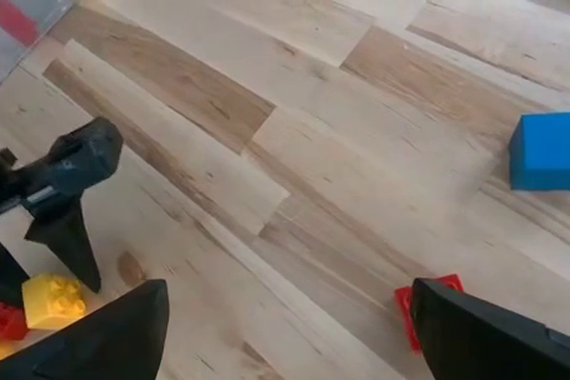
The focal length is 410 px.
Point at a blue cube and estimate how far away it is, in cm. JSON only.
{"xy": [555, 149], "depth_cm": 18.7}
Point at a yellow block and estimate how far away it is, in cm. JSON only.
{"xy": [53, 293], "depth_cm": 26.9}
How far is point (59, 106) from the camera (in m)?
0.359
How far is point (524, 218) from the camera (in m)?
0.211
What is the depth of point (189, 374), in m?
0.248
